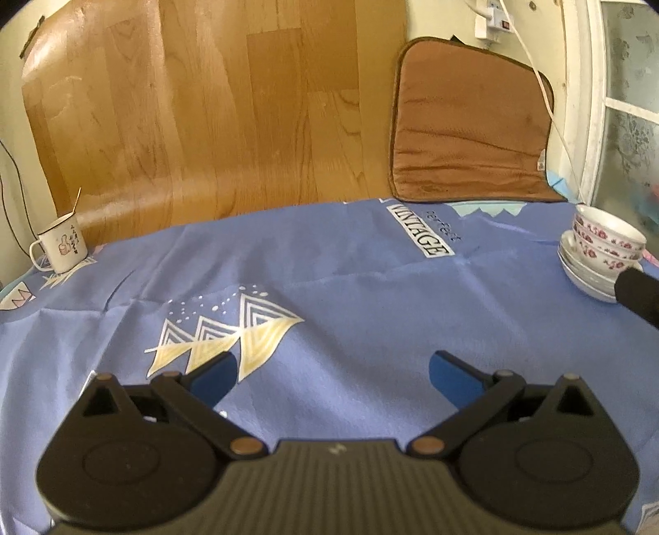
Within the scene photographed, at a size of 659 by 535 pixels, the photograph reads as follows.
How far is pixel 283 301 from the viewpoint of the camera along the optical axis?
0.27 m

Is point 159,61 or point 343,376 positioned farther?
point 159,61

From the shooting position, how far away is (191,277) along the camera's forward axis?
0.32 metres

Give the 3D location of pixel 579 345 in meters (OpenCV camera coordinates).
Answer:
(0.198, 0.052, 0.188)

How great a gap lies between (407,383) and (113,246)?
1.661 ft

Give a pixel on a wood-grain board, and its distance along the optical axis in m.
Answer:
(206,103), 0.415 m

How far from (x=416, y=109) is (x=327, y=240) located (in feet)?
0.99

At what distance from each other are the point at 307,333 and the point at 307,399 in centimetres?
5.7

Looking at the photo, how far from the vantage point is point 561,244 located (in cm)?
26.1

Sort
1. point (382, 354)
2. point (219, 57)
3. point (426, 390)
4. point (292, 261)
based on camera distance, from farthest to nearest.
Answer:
point (219, 57) → point (292, 261) → point (382, 354) → point (426, 390)

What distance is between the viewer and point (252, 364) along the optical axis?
0.21 metres

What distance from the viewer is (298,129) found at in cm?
46.9

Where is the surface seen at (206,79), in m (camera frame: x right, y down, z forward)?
(-0.216, -0.334, 0.389)

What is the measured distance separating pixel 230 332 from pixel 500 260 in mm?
273

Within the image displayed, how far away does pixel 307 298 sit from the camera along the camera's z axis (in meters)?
0.27

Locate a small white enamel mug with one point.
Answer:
(60, 247)

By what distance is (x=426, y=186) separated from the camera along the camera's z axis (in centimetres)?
50.0

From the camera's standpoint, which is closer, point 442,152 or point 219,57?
point 219,57

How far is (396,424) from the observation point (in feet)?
0.54
